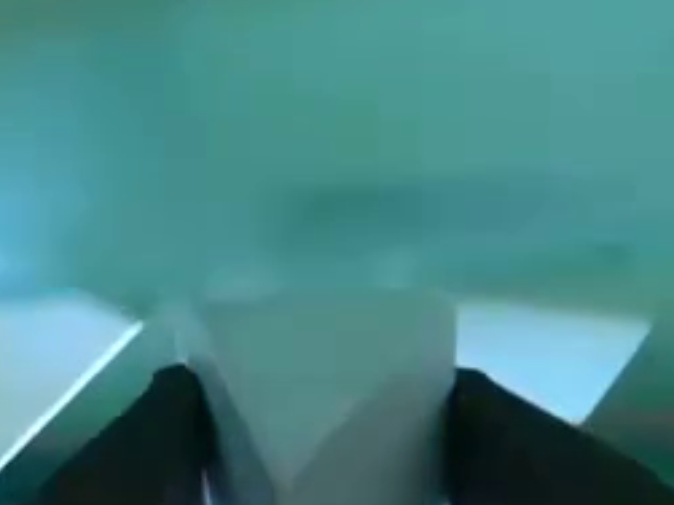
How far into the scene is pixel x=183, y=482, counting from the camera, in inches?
3.0 in
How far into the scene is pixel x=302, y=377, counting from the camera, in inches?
3.5 in
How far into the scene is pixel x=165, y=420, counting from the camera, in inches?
3.2 in
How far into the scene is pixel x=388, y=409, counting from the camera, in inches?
3.5 in
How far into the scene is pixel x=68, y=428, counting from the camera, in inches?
7.3 in
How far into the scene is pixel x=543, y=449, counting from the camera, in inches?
3.1 in
